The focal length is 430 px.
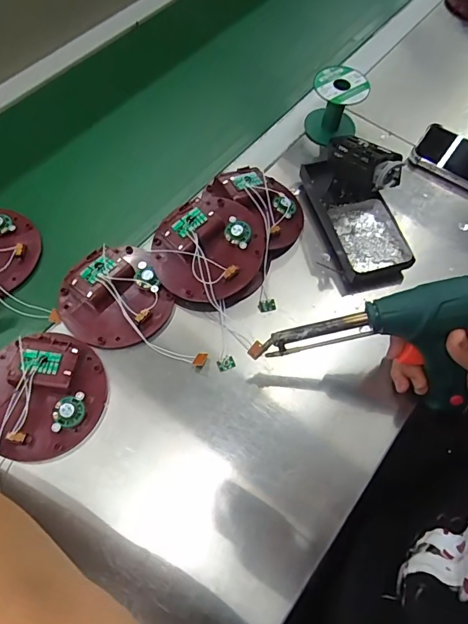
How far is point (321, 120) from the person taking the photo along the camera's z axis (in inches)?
23.79

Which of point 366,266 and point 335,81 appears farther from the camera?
point 335,81

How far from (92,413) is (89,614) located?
0.707ft

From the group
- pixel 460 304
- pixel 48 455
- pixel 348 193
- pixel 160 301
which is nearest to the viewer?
pixel 460 304

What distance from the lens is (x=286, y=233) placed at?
0.495 metres

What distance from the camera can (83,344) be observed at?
0.439 metres

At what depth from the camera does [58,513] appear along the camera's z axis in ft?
1.460

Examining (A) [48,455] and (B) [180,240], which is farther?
(B) [180,240]

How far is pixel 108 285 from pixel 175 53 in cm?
48.9

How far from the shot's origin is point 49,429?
396 millimetres

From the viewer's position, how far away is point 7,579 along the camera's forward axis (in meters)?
0.219

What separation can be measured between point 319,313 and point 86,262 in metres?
0.260

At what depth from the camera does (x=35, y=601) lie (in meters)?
0.211

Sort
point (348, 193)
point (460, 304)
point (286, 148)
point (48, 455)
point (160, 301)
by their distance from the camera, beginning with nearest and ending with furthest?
1. point (460, 304)
2. point (48, 455)
3. point (160, 301)
4. point (348, 193)
5. point (286, 148)

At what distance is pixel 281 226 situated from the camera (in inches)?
19.56

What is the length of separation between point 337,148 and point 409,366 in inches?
9.96

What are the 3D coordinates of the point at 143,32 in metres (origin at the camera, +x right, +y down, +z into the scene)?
(-0.149, -0.458, 0.708)

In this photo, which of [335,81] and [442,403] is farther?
[335,81]

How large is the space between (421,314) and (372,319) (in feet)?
0.124

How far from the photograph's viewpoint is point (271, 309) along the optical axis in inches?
18.53

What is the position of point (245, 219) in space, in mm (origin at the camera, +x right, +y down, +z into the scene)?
(13, -102, 474)

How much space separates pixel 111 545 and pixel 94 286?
0.895 feet

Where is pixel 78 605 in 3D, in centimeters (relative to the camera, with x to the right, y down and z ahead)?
(-7.7, 14.6, 21.5)
